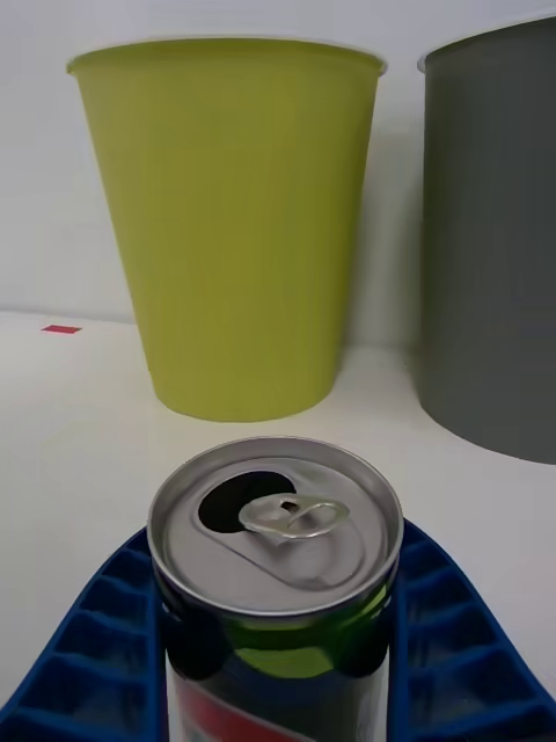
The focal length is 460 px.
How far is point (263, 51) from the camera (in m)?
0.218
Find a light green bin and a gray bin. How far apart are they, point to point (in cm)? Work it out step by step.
Light green bin: at (234, 204), depth ≈ 25.7 cm
Gray bin: at (489, 217), depth ≈ 24.1 cm
Gap across the image ≈ 13.8 cm
Depth gap = 25.7 - 24.1 = 1.6 cm
Straight-line distance = √(gap across the image² + depth gap²) = √(13.8² + 1.6²) = 13.9 cm
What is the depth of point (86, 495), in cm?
25.9
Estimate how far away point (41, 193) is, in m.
0.503
